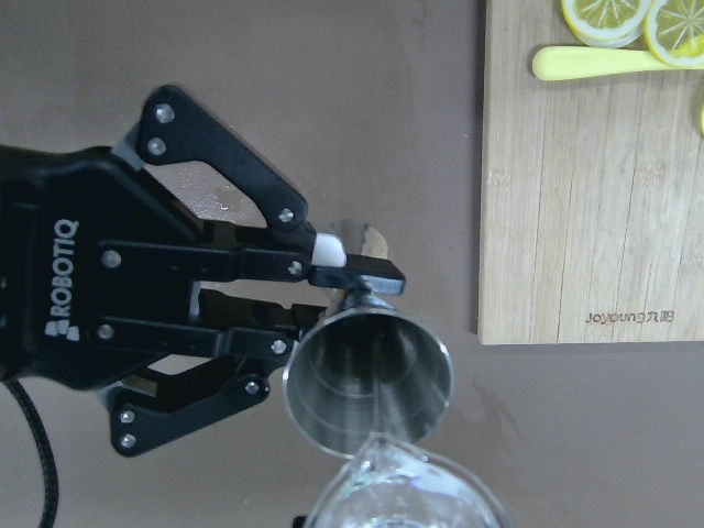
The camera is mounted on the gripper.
the table @ <363, 89> camera depth (m) = 0.39
the table @ <363, 89> to the yellow stick @ <594, 61> straight line (m) = 0.16
distance camera to the yellow stick @ <594, 61> (m) = 0.35
range to the jigger @ <354, 375> (m) = 0.17
the spot at <337, 78> distance to camera (m) = 0.39
camera range to the spot at <354, 432> (m) = 0.15
